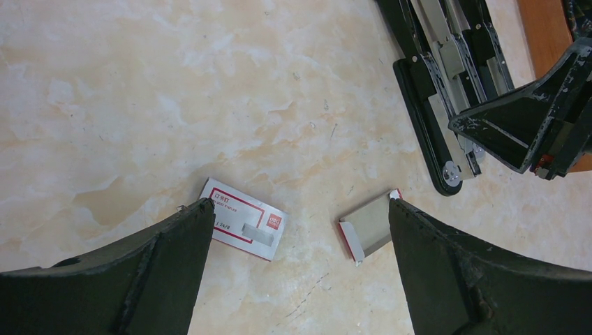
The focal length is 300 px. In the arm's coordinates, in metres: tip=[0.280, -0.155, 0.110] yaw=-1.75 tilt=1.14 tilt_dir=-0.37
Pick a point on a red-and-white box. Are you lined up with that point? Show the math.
Red-and-white box: at (249, 225)
Going straight down, the gripper lands at: (255, 217)
Error right in the picture ≈ -0.005 m
Error up in the picture ≈ -0.005 m
Picture right, in the arm's axes = (cos(yaw), sin(yaw)) = (cos(-1.75), sin(-1.75)) = (-0.178, -0.984)
Picture up, in the arm's axes = (-sin(yaw), cos(yaw)) = (0.984, -0.178)
Move = error right × picture right + error up × picture up = -0.005 × (-0.178, -0.984) + (-0.005) × (0.984, -0.178) = (-0.004, 0.006) m
Target = tip + move = (0.280, -0.155) + (-0.004, 0.006) = (0.276, -0.149) m
Distance to move = √((-0.004)² + 0.006²) = 0.007 m
Lined up (within 0.02 m)? 0.007 < 0.02, so yes
